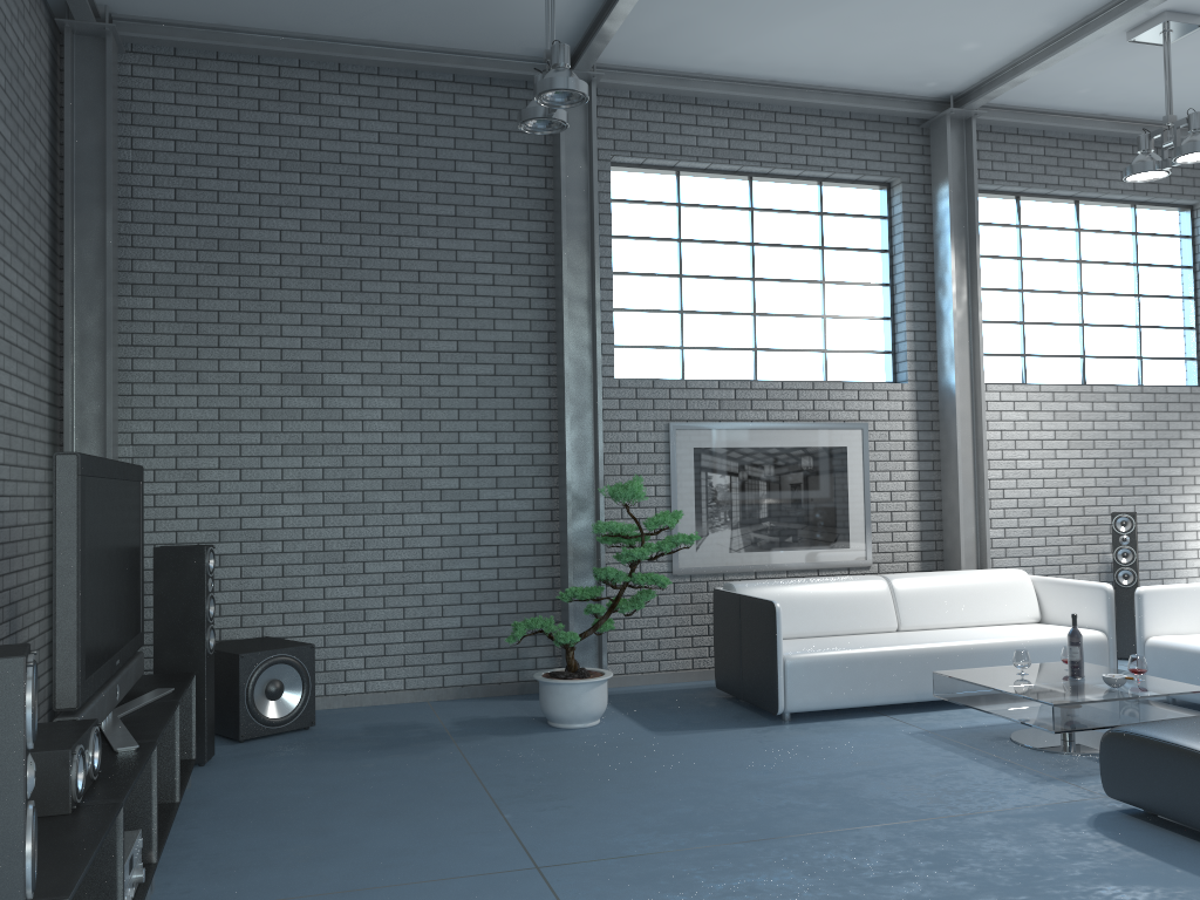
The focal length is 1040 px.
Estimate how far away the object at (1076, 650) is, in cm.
516.2
